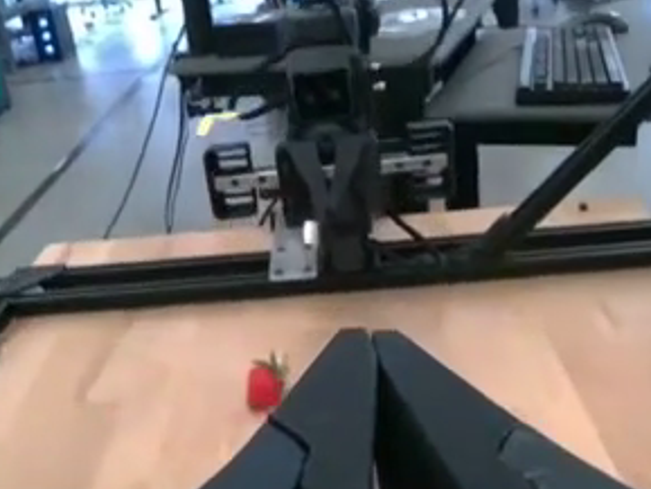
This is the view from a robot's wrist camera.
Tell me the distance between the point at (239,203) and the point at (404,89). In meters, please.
0.560 m.

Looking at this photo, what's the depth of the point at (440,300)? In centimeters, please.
72.7 cm.

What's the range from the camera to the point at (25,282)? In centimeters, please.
79.7 cm.

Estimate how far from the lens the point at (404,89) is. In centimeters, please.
106.1 cm.

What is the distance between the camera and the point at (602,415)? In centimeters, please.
55.7 cm.

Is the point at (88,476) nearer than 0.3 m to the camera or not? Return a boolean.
False

